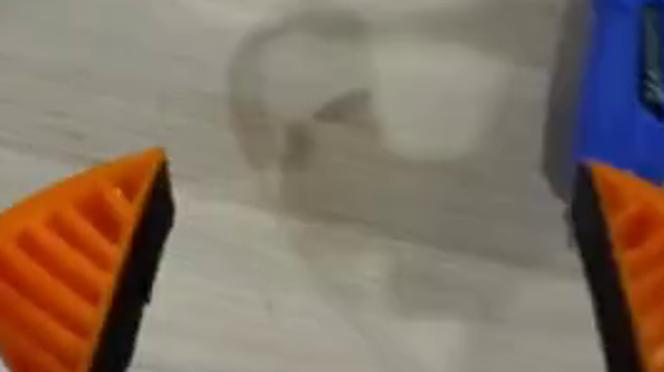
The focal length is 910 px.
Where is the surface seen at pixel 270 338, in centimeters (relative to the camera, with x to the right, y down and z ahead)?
(-2.9, 7.2, 43.7)

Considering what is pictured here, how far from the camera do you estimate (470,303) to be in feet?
1.416

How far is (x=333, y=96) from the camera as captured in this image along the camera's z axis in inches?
16.67

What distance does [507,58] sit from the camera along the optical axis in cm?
41.9

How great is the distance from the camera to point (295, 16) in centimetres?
42.0

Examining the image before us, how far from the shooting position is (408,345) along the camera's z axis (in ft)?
1.427

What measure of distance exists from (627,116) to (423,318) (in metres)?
0.134

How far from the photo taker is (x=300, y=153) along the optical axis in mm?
427

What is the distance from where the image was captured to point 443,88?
42.1 cm

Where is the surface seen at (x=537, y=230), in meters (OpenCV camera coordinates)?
(0.096, 0.021, 0.427)

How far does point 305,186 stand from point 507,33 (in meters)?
0.117

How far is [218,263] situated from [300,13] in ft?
0.405

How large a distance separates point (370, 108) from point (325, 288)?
0.087 metres

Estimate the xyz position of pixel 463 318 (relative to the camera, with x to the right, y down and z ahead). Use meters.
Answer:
(0.062, 0.062, 0.433)

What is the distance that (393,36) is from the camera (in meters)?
0.420

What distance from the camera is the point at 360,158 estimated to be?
42.6 centimetres
